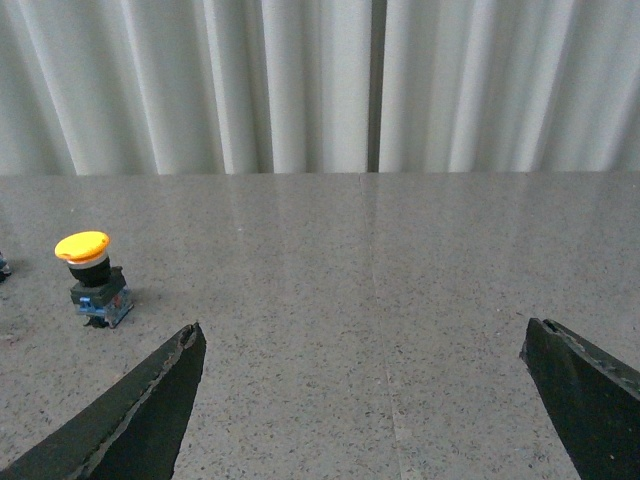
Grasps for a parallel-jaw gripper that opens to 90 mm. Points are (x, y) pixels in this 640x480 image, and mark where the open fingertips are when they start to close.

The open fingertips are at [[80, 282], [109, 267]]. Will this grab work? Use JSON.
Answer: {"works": false, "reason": "too_narrow"}

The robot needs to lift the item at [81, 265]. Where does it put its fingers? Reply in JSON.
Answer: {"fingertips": [[62, 263], [130, 277]]}

